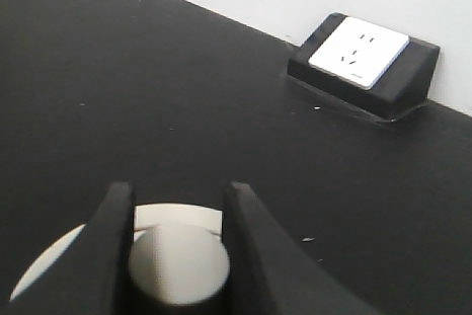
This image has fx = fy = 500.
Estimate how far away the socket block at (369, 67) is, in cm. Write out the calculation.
Real size ~ 15.4 cm
Endpoints: (303, 43), (427, 89)
Size in the image = sqrt((427 - 303)**2 + (89 - 43)**2) = 132 px
Depth = focal length * real size / size in the image = 500 * 15.4 / 132 = 58.3 cm
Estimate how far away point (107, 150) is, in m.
0.494
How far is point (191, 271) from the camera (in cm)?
10.1
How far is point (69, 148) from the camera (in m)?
0.495
